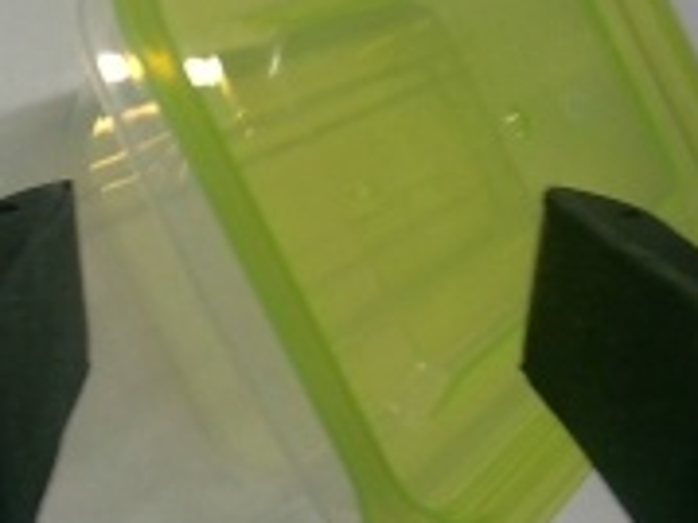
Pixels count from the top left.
For point (317, 349) and point (9, 134), whose distance to the camera is larger?
Answer: Point (9, 134)
For point (196, 450) and point (465, 357), whose distance to the camera is larger?
Answer: Point (465, 357)
For point (130, 290) and point (465, 345), whose distance to the camera is larger?
Answer: Point (465, 345)
